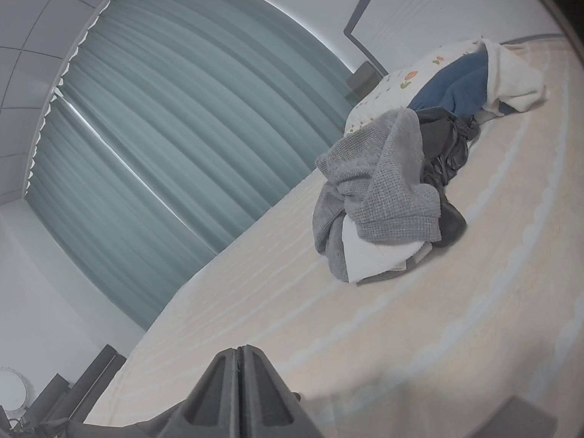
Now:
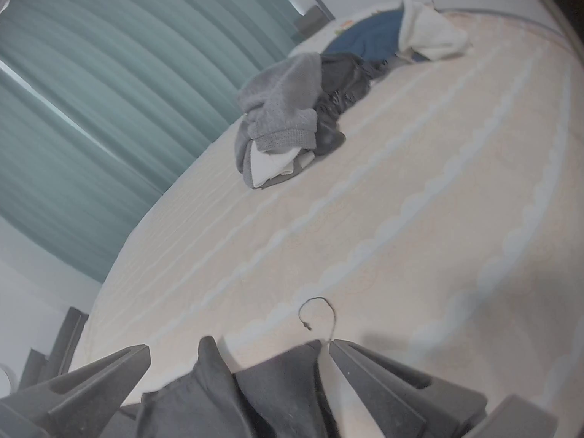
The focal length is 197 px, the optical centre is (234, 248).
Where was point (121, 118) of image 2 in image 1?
[184, 176]
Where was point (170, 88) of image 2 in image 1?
[231, 150]
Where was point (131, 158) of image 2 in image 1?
[190, 215]
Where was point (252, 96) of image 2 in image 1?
[345, 164]
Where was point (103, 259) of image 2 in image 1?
[149, 307]
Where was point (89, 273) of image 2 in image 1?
[133, 317]
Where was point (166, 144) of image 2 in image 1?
[226, 204]
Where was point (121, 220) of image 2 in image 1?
[173, 273]
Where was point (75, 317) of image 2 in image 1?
[109, 355]
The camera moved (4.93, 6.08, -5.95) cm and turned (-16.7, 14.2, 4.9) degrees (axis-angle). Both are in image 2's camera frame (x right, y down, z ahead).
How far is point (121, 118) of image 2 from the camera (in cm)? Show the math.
Same point in image 1: (184, 176)
Lens distortion: too large to triangulate
Estimated depth: about 115.1 cm
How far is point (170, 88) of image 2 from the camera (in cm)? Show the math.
Same point in image 1: (231, 150)
Lens distortion: too large to triangulate
Estimated depth: about 108.6 cm
